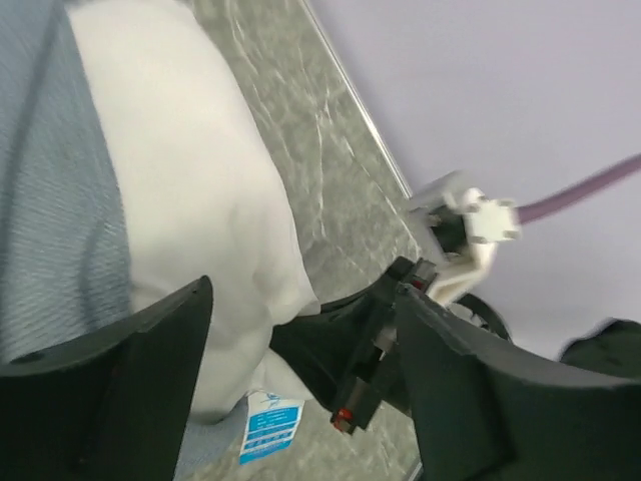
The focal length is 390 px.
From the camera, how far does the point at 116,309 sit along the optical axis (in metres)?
0.173

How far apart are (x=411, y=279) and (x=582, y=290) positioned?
0.500 m

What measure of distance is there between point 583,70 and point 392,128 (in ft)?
0.896

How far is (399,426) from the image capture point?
520 mm

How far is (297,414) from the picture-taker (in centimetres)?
32.6

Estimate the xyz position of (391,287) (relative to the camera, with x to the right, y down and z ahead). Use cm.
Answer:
(3.9, 2.4, 21.3)

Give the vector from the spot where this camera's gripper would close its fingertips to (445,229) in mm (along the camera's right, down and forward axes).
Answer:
(65, -24, 33)

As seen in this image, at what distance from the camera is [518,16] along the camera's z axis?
46.3 centimetres

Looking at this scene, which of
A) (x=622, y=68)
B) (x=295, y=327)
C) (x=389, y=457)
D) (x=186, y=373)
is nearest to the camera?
(x=186, y=373)

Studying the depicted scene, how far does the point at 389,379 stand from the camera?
204mm

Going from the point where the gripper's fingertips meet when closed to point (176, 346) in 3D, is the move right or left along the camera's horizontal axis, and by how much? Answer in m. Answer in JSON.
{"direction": "left", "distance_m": 0.036}

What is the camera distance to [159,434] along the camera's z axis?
0.103 meters

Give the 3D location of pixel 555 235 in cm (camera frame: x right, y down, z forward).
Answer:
(34.3, -1.0, 56.3)

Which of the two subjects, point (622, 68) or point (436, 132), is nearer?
point (622, 68)

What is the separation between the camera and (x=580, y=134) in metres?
0.482

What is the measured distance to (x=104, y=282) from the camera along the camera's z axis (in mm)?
171

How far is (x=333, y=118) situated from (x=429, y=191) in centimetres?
40.4

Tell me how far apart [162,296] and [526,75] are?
50.8 centimetres

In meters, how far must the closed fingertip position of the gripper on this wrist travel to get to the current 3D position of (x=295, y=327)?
0.117

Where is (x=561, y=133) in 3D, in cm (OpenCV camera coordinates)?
(30.9, -13.9, 49.5)

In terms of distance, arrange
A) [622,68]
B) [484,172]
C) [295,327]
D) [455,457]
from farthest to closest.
[484,172], [622,68], [295,327], [455,457]

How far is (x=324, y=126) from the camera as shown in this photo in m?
0.551

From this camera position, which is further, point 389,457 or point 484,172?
point 484,172

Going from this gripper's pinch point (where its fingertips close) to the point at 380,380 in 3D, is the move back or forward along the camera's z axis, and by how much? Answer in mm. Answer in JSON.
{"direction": "forward", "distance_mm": 58}

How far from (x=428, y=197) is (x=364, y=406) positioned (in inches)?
4.79

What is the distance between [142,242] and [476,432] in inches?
6.41

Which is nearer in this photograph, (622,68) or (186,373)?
(186,373)
